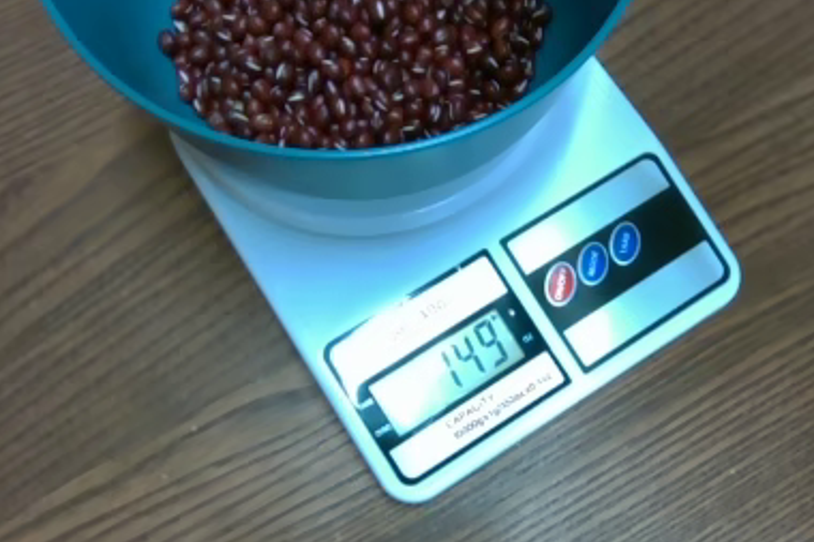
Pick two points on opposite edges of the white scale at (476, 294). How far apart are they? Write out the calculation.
Real size ≈ 15.0 cm
Edges: (287, 329), (638, 113)
Size in the image = sqrt((638 - 287)^2 + (329 - 113)^2) = 412 px
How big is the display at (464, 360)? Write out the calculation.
Real size ≈ 5.1 cm
Edges: (384, 410), (510, 333)
Size in the image = sqrt((510 - 384)^2 + (410 - 333)^2) = 148 px
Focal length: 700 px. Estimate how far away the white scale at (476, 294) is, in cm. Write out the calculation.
Distance from the camera = focal length * real size / size in the image = 700 * 15.0 / 412 = 25.5 cm
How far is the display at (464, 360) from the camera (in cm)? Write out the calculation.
Distance from the camera = focal length * real size / size in the image = 700 * 5.1 / 148 = 24.1 cm
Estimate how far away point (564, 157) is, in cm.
25.2
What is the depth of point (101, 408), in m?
0.25
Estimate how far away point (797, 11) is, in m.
0.30
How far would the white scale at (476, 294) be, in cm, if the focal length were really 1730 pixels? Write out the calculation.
Distance from the camera = focal length * real size / size in the image = 1730 * 15.0 / 412 = 63.0 cm
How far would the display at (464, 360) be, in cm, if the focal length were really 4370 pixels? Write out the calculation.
Distance from the camera = focal length * real size / size in the image = 4370 * 5.1 / 148 = 150.6 cm
